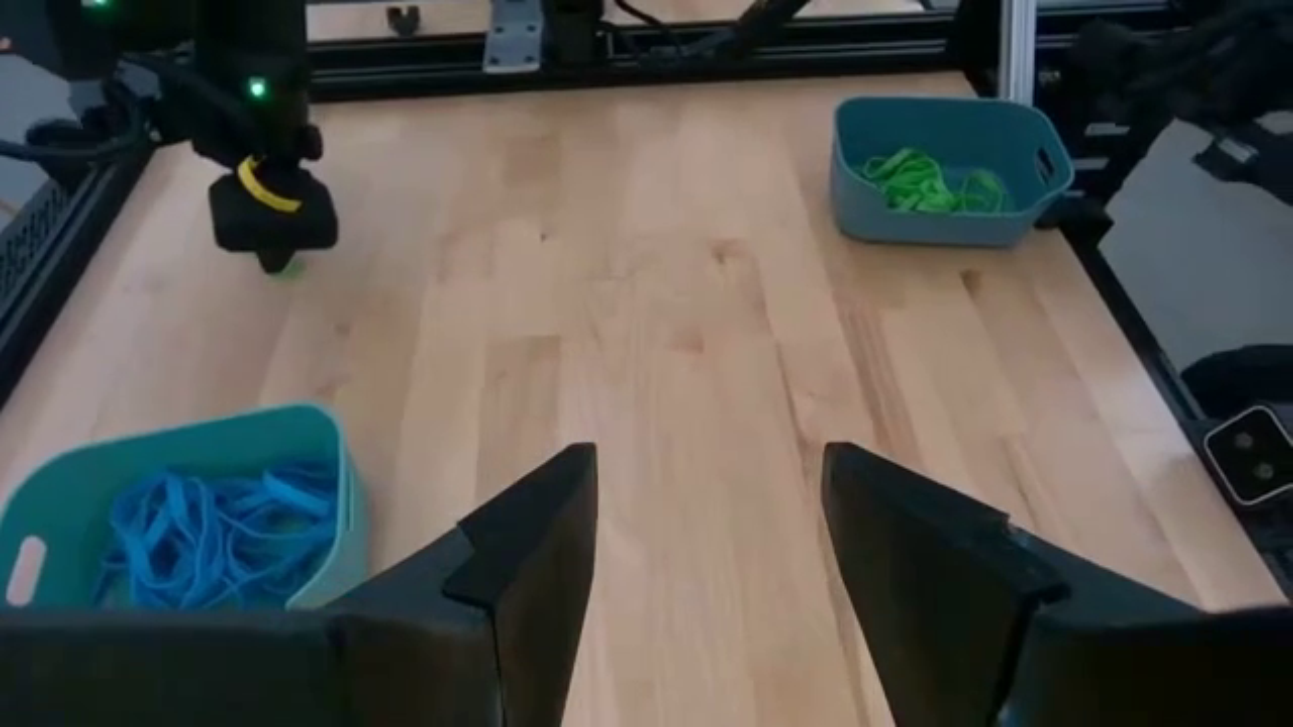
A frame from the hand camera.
Is the teal basket at x=990, y=134's width under 80 millimetres? no
